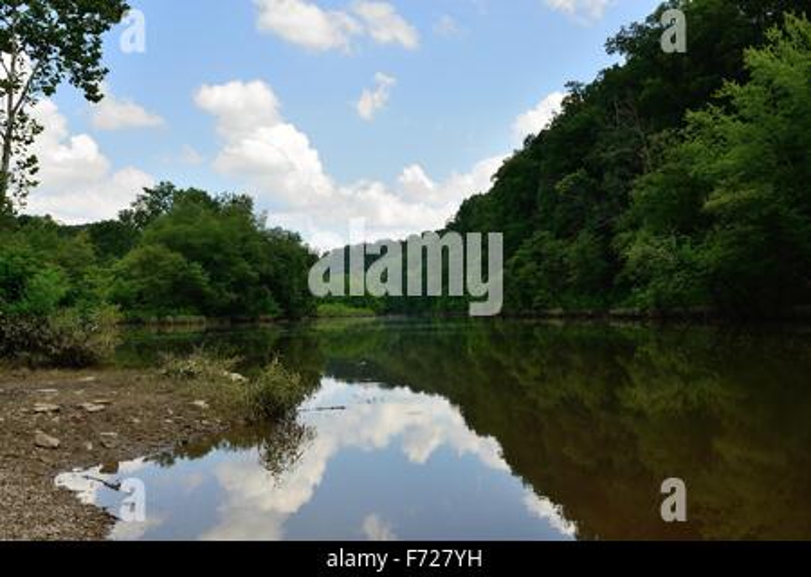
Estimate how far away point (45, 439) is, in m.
10.58
